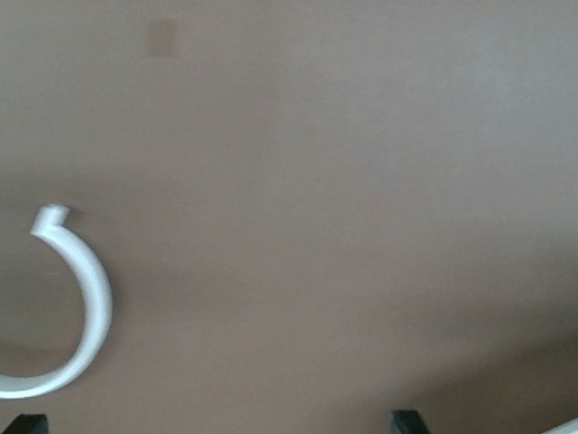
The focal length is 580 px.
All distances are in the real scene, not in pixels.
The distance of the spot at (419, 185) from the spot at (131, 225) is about 25.1 cm.
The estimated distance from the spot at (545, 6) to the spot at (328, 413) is 40.1 cm.
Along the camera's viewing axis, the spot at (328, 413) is 53.6 cm out.
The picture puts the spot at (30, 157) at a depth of 47.6 cm.
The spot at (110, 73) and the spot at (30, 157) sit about 9.9 cm from each other.
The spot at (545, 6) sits 48.5 cm from the camera.
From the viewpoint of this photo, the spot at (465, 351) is 53.5 cm away.
